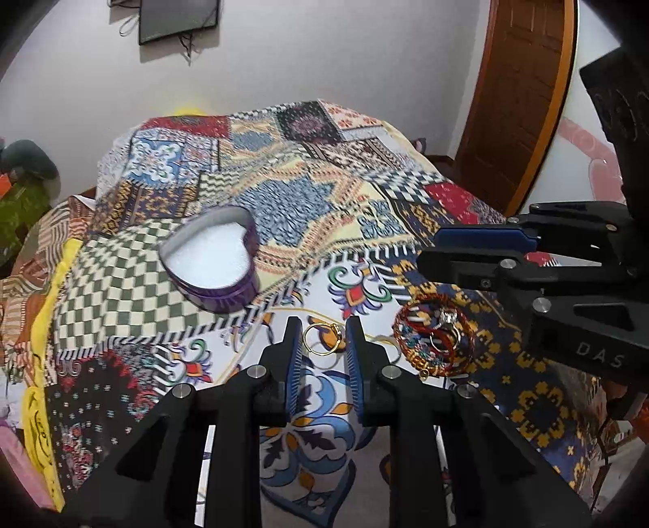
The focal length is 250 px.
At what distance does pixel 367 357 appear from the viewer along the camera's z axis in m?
0.09

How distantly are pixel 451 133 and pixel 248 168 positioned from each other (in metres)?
2.08

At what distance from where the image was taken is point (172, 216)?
1.001 ft

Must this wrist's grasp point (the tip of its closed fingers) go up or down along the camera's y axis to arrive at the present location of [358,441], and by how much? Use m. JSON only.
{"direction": "down", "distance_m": 0.055}

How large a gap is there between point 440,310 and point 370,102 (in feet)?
5.33

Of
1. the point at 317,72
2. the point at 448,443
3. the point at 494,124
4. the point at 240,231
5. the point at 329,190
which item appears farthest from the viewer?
the point at 494,124

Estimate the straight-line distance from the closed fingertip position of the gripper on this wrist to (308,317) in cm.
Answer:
3.1

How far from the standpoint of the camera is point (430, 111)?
1.56 metres

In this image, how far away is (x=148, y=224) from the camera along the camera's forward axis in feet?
0.89

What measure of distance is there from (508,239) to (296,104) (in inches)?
30.00

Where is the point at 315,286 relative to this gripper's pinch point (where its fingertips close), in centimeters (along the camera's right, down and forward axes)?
(-0.7, -1.7, 4.9)

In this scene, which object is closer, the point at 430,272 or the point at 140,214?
the point at 430,272

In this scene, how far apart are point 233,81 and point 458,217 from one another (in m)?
1.29

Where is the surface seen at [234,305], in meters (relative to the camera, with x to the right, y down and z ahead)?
(-0.076, 0.037, 0.197)

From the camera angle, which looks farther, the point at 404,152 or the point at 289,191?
the point at 404,152

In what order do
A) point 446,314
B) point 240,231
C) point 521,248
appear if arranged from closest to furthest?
point 521,248, point 446,314, point 240,231

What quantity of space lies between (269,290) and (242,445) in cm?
16.8

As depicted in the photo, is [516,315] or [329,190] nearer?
[516,315]

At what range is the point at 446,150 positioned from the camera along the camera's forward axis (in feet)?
6.33

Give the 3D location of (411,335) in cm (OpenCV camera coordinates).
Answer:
(5.6, 4.8, 15.0)

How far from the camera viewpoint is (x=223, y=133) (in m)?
0.56

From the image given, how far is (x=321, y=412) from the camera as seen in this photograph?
114mm

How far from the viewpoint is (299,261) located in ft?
0.73

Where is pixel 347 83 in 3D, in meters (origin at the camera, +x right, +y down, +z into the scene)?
(0.130, -1.072, 1.217)

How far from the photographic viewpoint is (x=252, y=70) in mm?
976

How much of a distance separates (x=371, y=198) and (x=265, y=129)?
0.52 meters

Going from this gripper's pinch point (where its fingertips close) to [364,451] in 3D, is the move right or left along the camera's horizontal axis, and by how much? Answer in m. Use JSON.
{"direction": "right", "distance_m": 0.020}
